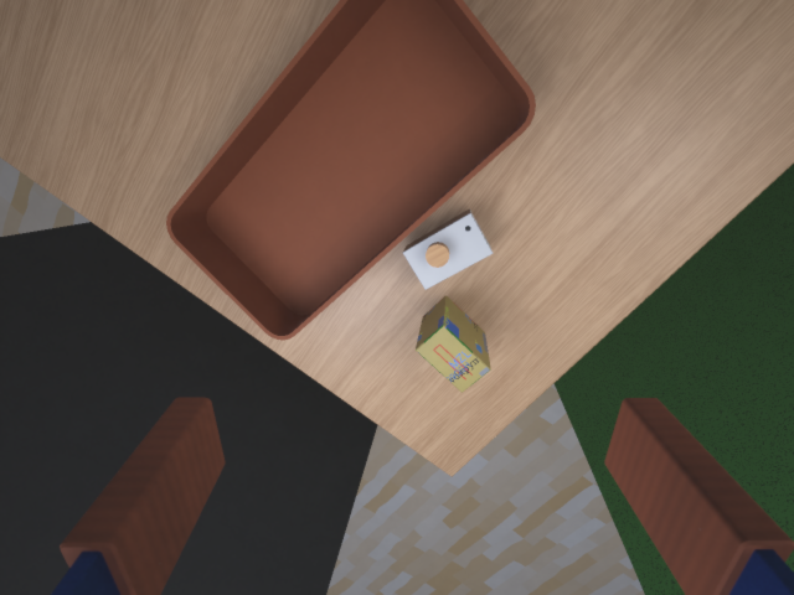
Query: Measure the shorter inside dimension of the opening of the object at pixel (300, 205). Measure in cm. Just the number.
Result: 14.2
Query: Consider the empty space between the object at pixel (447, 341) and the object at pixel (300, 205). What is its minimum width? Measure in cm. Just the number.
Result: 7.1
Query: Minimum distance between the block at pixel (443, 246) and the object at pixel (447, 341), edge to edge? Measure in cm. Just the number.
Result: 2.2
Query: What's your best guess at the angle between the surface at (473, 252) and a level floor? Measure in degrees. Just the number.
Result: 0
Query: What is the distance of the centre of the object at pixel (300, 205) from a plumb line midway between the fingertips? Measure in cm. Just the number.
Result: 10.8
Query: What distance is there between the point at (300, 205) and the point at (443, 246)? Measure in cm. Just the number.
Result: 14.4
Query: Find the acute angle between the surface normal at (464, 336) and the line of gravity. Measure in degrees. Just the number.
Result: 89
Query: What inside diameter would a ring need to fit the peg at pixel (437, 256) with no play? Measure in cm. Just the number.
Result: 2.0
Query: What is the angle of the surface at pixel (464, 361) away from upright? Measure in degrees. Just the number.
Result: 90
